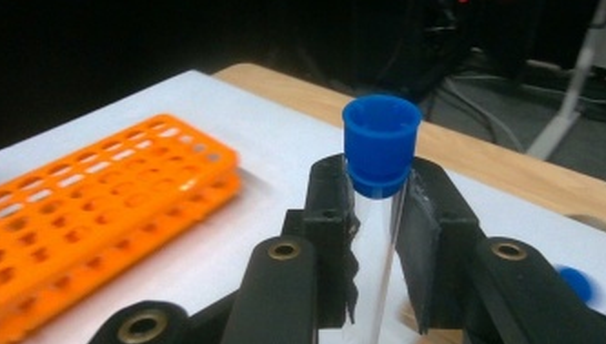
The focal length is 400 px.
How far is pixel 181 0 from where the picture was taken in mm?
1278

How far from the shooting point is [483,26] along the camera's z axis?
6.088ft

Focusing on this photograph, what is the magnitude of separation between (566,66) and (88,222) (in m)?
2.15

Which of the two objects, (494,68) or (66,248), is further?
(494,68)

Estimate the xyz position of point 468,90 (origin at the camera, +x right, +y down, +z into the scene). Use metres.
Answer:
(0.777, -0.384, 1.790)

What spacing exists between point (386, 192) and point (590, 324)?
0.04 meters

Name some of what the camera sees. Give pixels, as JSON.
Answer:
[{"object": "clear tube", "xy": [373, 252]}]

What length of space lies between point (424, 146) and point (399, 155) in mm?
392

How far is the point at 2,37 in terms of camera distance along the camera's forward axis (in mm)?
926

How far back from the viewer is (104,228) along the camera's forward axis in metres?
0.29

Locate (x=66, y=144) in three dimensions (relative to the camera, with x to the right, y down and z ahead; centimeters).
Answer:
(-27.1, -3.1, 47.4)

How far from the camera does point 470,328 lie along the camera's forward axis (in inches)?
2.87

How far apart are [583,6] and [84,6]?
6.217 ft

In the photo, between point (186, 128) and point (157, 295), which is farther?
point (186, 128)

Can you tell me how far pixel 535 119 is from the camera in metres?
1.55

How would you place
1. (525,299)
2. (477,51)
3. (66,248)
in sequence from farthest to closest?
(477,51) → (66,248) → (525,299)

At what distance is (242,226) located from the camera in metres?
0.34

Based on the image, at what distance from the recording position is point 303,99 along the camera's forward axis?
1.828ft
